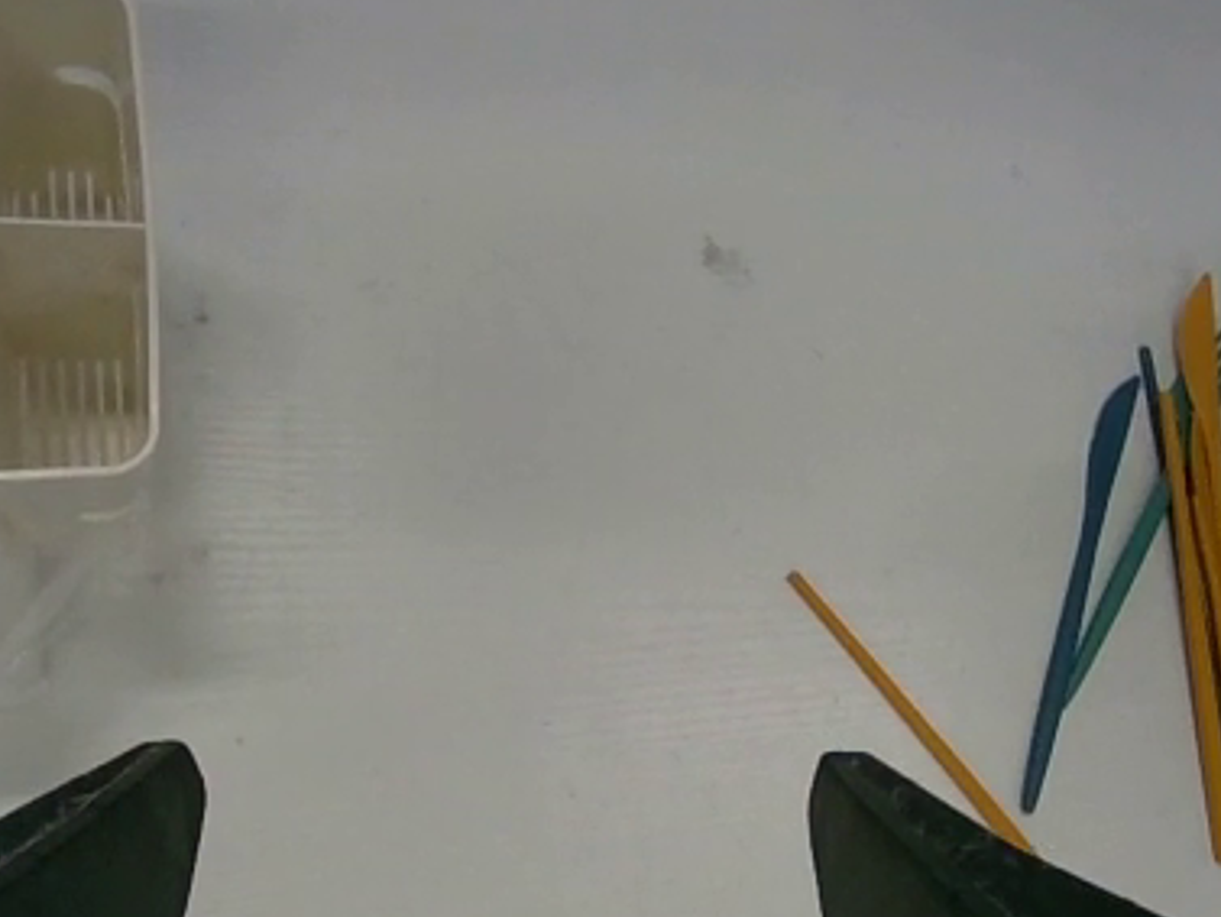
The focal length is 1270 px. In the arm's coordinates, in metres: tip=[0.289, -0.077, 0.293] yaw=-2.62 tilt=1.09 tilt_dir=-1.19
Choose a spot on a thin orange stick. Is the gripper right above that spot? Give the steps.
Thin orange stick: at (957, 769)
Spot straight below the gripper: (320, 837)
Offset right in the picture ~ 0.230 m
Offset up in the picture ~ 0.027 m
Picture right, in the arm's axes = (cos(yaw), sin(yaw)) = (cos(-2.62), sin(-2.62)) = (-0.867, -0.498)
Picture up, in the arm's axes = (-sin(yaw), cos(yaw)) = (0.498, -0.867)
Move = offset right * picture right + offset up * picture up = 0.230 * (-0.867, -0.498) + 0.027 * (0.498, -0.867) = (-0.186, -0.138) m
Target = tip + move = (0.289, -0.077) + (-0.186, -0.138) = (0.103, -0.215) m
Distance to move = sqrt((-0.186)**2 + (-0.138)**2) = 0.232 m
Lined up (within 0.02 m)? 0.232 >= 0.02, so no
